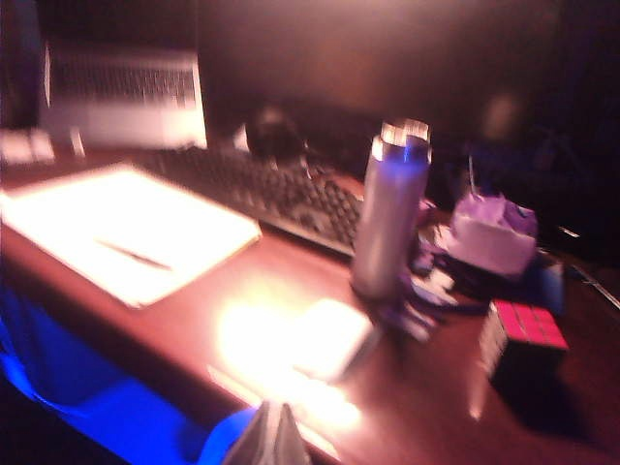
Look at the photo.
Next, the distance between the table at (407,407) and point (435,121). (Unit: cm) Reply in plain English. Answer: About 53.9cm, straight-line.
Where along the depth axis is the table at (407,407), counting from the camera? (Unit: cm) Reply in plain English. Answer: Depth: 40.0cm.
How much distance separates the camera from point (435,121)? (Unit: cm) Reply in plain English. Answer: That's 78.3cm.
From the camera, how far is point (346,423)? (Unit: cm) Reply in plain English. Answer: Close to 37.8cm.
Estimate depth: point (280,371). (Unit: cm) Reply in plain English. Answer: Depth: 42.2cm.
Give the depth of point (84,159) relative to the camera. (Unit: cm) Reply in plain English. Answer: Close to 80.5cm.
